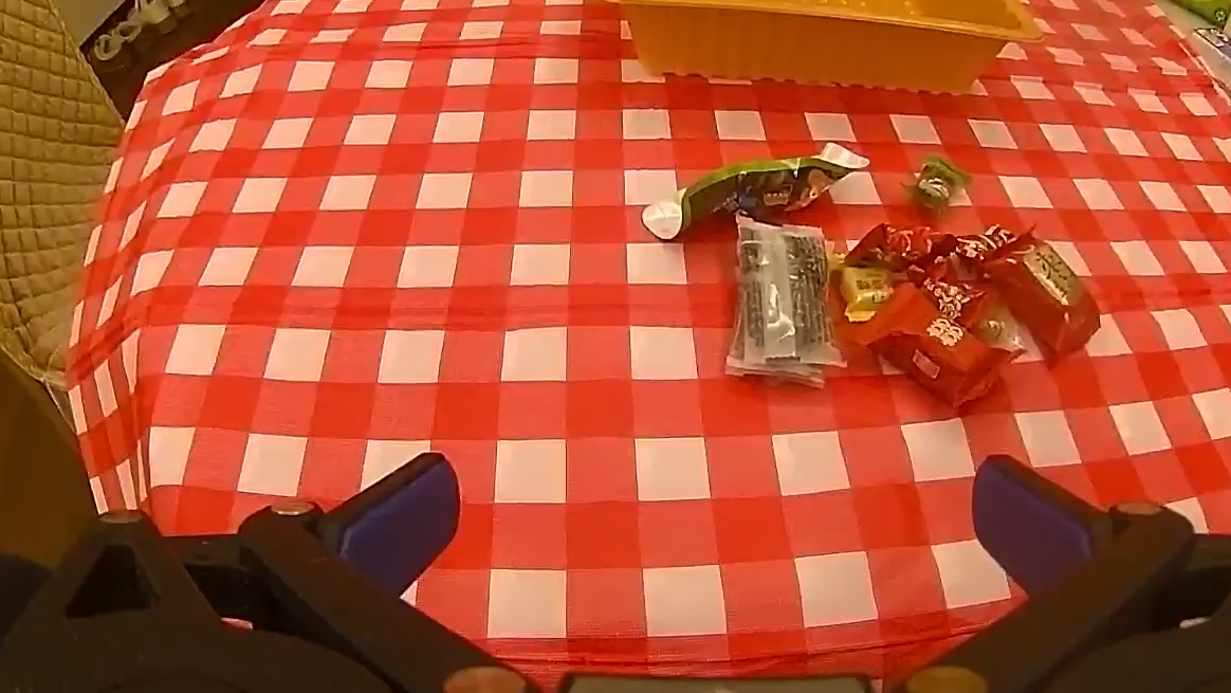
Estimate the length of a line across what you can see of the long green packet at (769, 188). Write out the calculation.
Actual size ≈ 12.1 cm
Opposite edges: (642, 218), (865, 167)
Size in pixels = √((865 − 642)² + (218 − 167)²) = 229 px
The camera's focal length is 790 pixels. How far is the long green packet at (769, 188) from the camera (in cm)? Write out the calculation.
Distance from the camera = focal length × actual size / size in pixels = 790 × 12.1 / 229 = 41.7 cm
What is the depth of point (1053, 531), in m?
0.10
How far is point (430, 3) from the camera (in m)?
0.56
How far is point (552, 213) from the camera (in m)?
0.41
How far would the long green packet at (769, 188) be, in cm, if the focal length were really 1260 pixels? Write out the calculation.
Distance from the camera = focal length × actual size / size in pixels = 1260 × 12.1 / 229 = 66.6 cm
